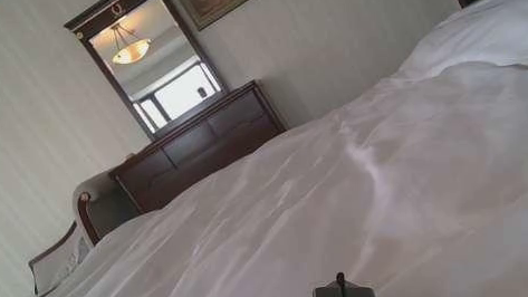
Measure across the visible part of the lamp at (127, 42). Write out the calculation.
Physical size: about 24.7 cm
Opposite edges: (117, 62), (133, 32)
Size in the image = sqrt((133 - 117)^2 + (62 - 32)^2) = 34 px
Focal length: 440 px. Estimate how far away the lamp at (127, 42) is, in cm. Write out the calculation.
Distance from the camera = focal length * physical size / size in the image = 440 * 24.7 / 34 = 319.6 cm
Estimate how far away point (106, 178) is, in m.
2.850
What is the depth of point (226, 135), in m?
2.856
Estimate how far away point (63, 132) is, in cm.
324.0
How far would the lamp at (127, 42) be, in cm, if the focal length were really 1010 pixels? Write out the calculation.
Distance from the camera = focal length * physical size / size in the image = 1010 * 24.7 / 34 = 733.7 cm
